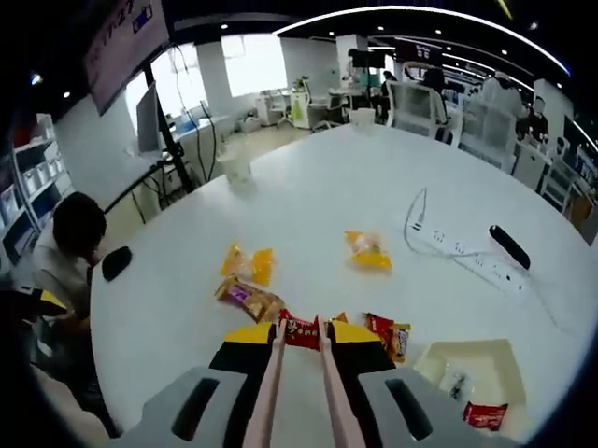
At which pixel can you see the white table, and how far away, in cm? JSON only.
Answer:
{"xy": [308, 201], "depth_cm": 37.3}

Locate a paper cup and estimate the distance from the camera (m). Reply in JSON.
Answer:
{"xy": [236, 166], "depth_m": 0.397}

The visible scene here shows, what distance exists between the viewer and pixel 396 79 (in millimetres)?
2736

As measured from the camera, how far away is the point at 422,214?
31.1 centimetres

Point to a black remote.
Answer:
(509, 246)

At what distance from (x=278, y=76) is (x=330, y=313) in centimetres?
568.6

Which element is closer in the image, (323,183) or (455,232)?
(455,232)

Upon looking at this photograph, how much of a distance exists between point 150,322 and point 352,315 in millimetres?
288

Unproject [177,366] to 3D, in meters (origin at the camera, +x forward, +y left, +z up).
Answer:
(0.165, 0.154, -0.167)

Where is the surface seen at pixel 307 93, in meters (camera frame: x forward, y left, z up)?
(2.914, -0.098, 2.452)

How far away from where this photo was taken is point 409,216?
31.1cm

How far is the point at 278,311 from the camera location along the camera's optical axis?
0.212 metres

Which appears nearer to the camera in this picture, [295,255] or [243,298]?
[243,298]

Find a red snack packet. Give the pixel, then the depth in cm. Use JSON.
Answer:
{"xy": [302, 332], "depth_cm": 12.8}

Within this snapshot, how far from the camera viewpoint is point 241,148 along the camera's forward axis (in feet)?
1.395

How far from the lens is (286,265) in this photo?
0.883 ft

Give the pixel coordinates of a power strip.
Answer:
(472,258)

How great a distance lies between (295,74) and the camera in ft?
13.794

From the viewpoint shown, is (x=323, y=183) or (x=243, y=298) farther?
(x=323, y=183)

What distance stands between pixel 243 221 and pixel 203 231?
3.31 inches

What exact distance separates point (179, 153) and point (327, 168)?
54.7 cm

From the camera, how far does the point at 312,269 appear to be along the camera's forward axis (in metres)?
0.259
